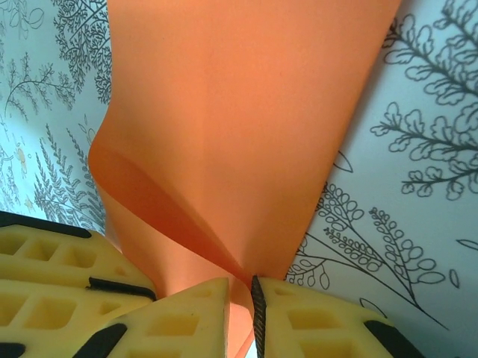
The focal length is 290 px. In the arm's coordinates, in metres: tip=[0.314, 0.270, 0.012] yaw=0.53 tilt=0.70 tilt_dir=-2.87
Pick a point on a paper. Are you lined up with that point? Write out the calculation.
Paper: pixel (239, 112)
Going straight down, the gripper lands at: (246, 288)
Gap right in the image ≈ -0.001 m
Gap up in the image ≈ 0.056 m
Image right, in the arm's axes = (cos(yaw), sin(yaw)) = (cos(0.53), sin(0.53)) = (0.863, 0.506)
Image up, in the arm's axes = (-sin(yaw), cos(yaw)) = (-0.506, 0.863)
Move = gap right * image right + gap up * image up = -0.001 * (0.863, 0.506) + 0.056 * (-0.506, 0.863) = (-0.029, 0.048) m
Goal = tip + move = (0.314, 0.270) + (-0.029, 0.048) = (0.285, 0.318) m
Length of the move = sqrt((-0.029)^2 + 0.048^2) = 0.056 m
Lined up (within 0.02 m)? 0.056 >= 0.02, so no
